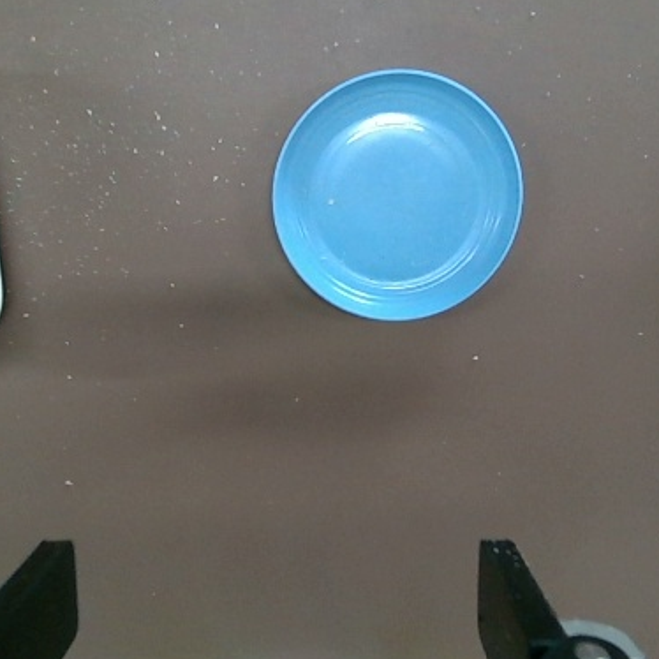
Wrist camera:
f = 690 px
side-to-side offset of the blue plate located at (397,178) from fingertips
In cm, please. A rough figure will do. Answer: For the blue plate located at (397,178): 7 centimetres right.
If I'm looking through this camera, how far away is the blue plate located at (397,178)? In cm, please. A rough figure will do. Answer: Approximately 55 centimetres.
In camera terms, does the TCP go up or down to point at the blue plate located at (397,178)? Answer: That's a move up.
